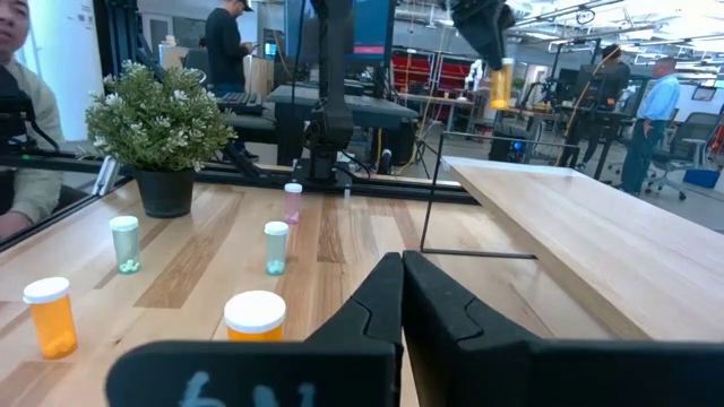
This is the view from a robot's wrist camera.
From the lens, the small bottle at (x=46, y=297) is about 27.0 centimeters away.
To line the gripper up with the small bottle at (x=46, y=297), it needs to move 25.0 centimeters left.
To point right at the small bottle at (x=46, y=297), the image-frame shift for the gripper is down.
